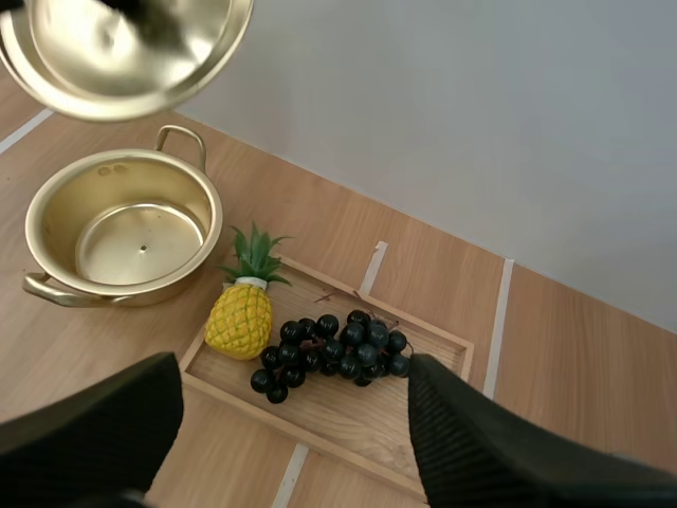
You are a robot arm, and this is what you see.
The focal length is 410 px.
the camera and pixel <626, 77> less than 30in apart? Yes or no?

yes

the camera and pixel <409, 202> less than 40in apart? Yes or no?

yes

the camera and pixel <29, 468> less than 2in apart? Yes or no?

no

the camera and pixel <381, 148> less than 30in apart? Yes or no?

yes

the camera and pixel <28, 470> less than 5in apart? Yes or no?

yes

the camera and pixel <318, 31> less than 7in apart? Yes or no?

no

